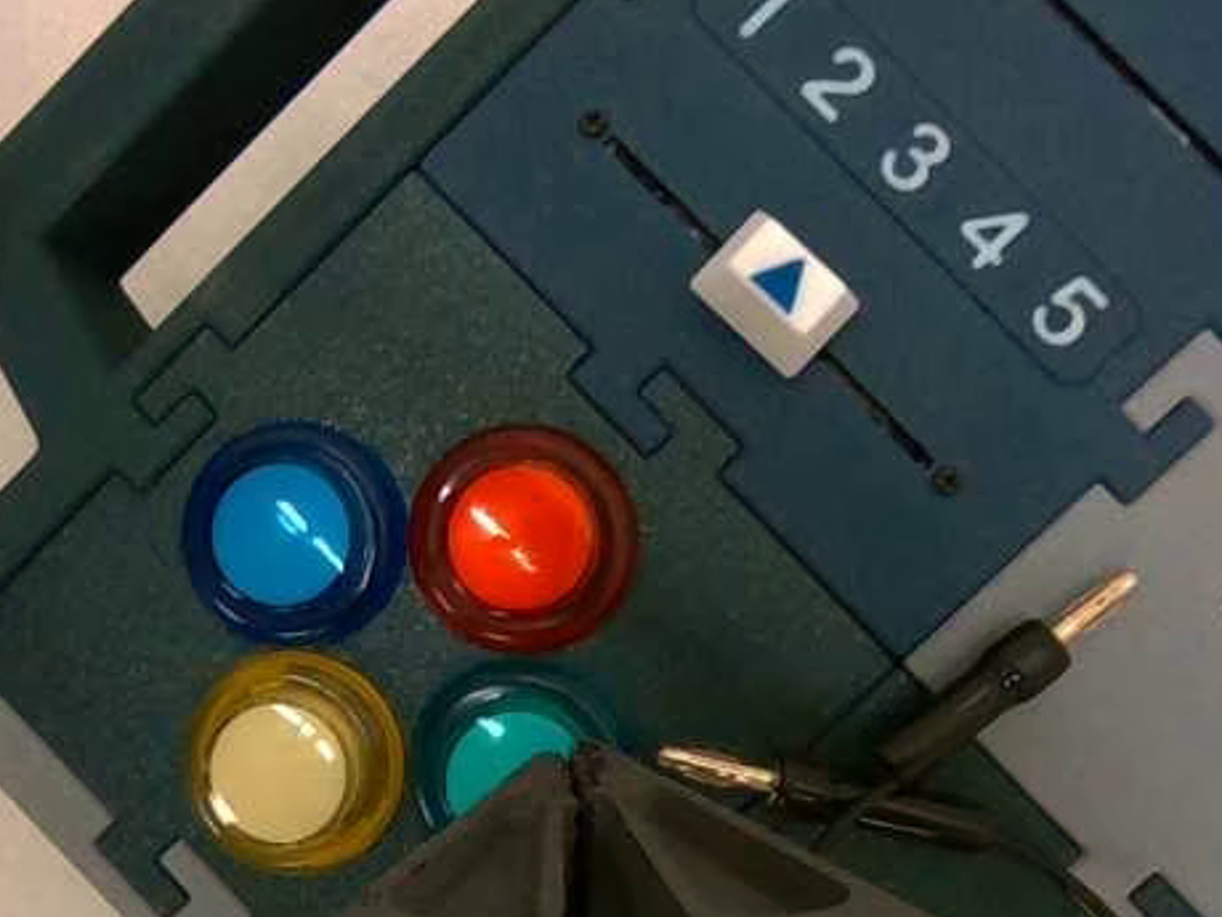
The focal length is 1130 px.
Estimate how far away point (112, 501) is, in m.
0.169
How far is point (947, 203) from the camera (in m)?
0.157
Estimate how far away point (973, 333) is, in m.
0.157
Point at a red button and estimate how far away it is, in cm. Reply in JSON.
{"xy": [522, 522], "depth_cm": 15.6}
